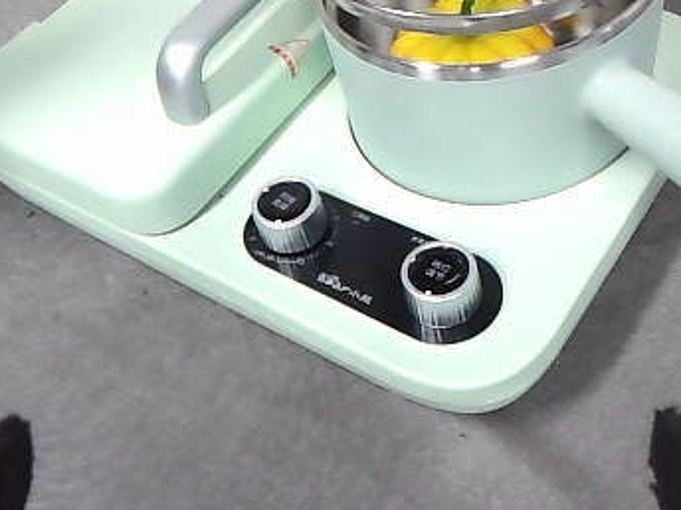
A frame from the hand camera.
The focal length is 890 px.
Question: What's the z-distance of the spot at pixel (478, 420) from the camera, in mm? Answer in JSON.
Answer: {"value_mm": 413}

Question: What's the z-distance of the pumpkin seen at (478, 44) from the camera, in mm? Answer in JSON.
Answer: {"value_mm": 359}

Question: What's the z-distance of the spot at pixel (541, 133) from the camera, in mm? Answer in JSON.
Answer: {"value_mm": 380}

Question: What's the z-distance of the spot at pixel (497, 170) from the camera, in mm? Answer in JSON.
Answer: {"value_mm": 398}

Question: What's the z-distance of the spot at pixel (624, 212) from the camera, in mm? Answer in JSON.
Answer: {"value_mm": 403}

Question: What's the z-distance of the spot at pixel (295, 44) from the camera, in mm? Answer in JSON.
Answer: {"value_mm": 472}

